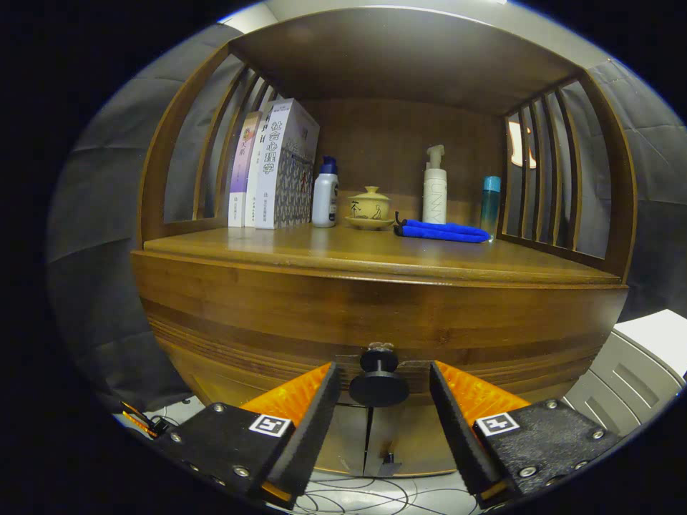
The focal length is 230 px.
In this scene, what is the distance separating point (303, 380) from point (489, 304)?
0.133m

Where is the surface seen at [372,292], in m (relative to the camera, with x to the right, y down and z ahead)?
(0.018, 0.026, 0.145)

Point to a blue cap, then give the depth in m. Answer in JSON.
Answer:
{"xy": [329, 166], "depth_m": 0.368}

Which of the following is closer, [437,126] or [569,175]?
[569,175]

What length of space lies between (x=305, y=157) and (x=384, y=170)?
0.554ft

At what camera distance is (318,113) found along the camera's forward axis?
450 millimetres

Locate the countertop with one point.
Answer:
[362, 254]

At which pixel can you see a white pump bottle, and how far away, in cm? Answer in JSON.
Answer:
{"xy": [434, 190], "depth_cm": 37.8}

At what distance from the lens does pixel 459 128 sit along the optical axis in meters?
0.407

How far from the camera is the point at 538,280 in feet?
0.428

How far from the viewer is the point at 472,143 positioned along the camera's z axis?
41.1 cm

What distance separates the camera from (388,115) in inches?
16.87

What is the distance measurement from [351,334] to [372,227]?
260mm

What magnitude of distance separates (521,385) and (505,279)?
14.1 cm

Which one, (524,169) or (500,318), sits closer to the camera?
(500,318)

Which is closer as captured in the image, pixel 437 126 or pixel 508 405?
pixel 508 405

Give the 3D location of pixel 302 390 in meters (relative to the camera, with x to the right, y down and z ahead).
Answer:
(-0.026, 0.080, 0.106)

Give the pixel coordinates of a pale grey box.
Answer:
(640, 365)

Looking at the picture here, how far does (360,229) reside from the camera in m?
0.387

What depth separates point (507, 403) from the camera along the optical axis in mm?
65

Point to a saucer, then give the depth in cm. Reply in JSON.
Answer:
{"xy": [369, 224], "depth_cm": 37.9}

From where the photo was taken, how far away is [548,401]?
0.158ft

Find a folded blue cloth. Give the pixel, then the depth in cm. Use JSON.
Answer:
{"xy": [444, 231], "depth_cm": 31.8}
